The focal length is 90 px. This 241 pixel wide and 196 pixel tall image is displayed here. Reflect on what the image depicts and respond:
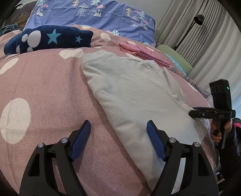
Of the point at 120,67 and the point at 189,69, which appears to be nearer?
the point at 120,67

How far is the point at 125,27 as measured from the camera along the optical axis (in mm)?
790

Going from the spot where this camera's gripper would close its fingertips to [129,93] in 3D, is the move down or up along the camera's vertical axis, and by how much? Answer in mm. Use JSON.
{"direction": "up", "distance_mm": 42}

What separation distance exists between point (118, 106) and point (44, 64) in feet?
0.568

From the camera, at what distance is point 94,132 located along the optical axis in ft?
0.344

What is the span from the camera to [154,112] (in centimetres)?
13.7

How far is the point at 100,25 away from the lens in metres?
0.670

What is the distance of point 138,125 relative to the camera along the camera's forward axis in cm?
10.7

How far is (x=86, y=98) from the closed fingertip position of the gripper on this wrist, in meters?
0.059

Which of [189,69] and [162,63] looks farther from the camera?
[189,69]

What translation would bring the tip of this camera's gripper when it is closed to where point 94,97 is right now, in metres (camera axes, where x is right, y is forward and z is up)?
(-0.037, 0.007, 0.036)

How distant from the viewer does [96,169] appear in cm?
7.6

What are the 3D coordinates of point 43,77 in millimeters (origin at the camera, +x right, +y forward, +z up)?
(-134, 120, 37)

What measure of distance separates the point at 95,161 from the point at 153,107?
0.372 ft

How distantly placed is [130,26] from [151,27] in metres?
0.337

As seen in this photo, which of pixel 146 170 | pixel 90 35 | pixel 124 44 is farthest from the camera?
pixel 124 44

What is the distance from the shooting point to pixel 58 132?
86 mm

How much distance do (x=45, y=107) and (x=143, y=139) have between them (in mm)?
131

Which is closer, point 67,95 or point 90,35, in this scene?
point 67,95

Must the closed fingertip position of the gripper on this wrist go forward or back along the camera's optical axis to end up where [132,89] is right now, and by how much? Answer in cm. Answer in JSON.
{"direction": "forward", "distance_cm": 2.3}

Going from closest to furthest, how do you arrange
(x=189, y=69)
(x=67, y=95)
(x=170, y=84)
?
1. (x=67, y=95)
2. (x=170, y=84)
3. (x=189, y=69)

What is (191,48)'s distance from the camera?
31.62 inches

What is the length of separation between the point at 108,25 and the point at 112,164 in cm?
101.3

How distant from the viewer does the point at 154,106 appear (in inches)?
5.70

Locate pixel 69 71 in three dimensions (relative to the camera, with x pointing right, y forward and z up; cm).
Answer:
(-9.3, 15.0, 4.9)

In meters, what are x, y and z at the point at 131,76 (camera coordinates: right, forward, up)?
(0.022, 0.173, 0.042)

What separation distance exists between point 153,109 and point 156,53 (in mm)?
694
